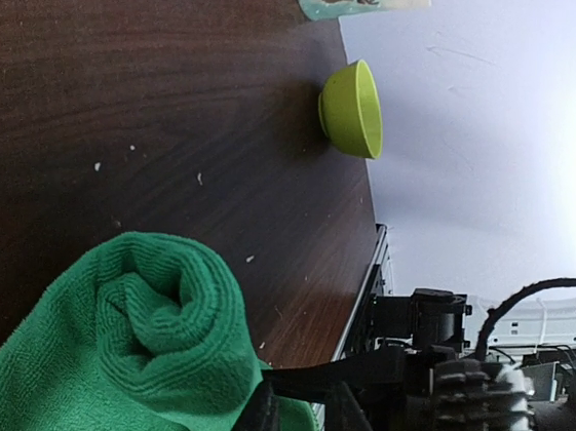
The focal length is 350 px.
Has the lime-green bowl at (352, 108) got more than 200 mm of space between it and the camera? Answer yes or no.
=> yes
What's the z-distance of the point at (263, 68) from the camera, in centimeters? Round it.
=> 26 cm from the camera.
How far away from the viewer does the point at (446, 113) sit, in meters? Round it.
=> Maybe 0.52 m.
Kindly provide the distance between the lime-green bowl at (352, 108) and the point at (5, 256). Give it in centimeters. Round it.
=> It's about 30 cm.
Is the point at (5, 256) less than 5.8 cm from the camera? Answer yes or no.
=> no
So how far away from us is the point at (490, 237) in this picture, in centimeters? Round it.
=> Roughly 58 cm.
